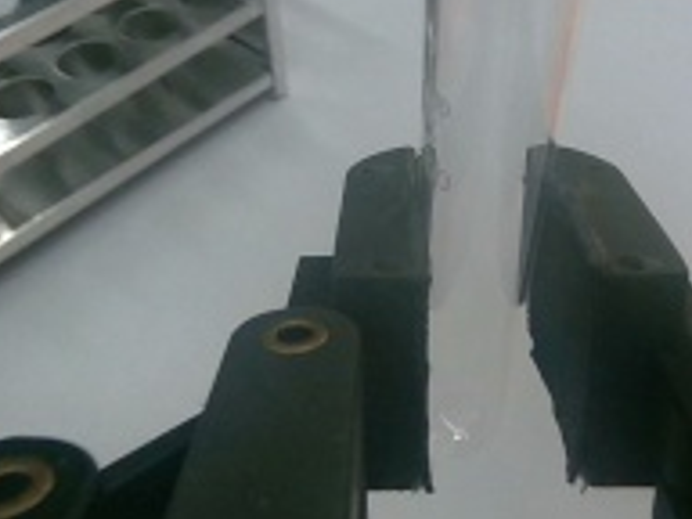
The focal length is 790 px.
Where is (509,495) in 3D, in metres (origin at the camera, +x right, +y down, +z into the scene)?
(0.041, 0.058, 0.194)

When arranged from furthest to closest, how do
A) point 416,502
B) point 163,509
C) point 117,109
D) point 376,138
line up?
1. point 376,138
2. point 117,109
3. point 416,502
4. point 163,509

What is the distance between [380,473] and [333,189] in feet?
0.610

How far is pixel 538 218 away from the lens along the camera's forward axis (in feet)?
0.287

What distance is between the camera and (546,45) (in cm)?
7.2

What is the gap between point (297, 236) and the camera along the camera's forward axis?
0.818ft

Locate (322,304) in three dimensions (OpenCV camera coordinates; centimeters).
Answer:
(-0.2, 0.5, 8.5)

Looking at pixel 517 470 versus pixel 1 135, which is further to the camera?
pixel 1 135

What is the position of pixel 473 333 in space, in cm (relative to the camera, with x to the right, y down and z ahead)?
(1.6, 0.9, 9.5)

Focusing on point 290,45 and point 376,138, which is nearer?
point 376,138

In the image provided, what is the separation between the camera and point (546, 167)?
0.273 ft

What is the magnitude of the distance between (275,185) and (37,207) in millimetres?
72

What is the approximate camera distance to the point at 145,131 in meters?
0.255

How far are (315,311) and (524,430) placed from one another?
0.144 metres

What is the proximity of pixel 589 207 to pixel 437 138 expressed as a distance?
18 millimetres

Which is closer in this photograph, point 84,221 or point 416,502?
point 416,502

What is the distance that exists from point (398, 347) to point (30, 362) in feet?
0.566

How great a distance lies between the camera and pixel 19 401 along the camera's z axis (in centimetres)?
21.6

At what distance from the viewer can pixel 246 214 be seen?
256 millimetres

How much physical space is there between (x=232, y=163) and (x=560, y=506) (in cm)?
15.2

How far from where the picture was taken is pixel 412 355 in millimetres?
77

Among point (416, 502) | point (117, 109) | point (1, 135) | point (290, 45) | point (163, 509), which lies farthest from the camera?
point (290, 45)

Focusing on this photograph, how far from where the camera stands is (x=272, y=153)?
0.896 feet
